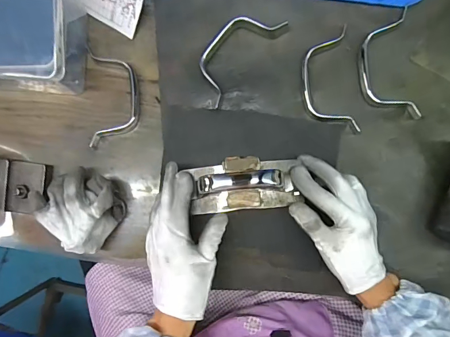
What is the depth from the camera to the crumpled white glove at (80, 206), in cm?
43.5
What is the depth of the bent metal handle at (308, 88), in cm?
43.4
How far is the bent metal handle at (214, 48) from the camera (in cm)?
43.4
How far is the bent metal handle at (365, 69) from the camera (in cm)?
43.3
